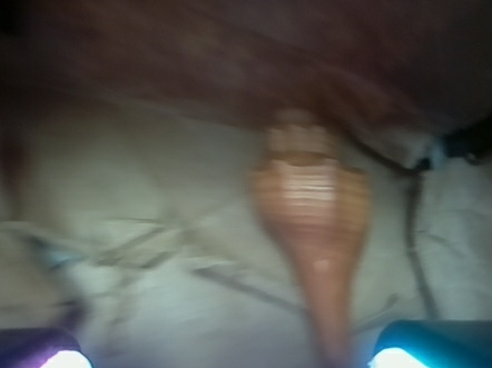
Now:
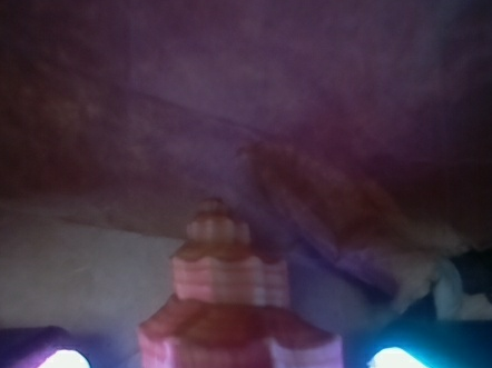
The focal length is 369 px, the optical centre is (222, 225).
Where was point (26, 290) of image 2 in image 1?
[165, 158]
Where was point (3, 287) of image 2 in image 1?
[150, 156]
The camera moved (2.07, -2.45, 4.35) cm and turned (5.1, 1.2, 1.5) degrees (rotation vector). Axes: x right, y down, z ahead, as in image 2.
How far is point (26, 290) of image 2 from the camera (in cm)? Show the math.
Match in image 1: (165, 158)
Lens distortion: too large to triangulate
Estimated depth ~ 7.7 cm
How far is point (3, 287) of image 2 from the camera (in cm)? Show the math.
Match in image 1: (150, 156)
Lens distortion: too large to triangulate
Estimated depth ~ 7.7 cm
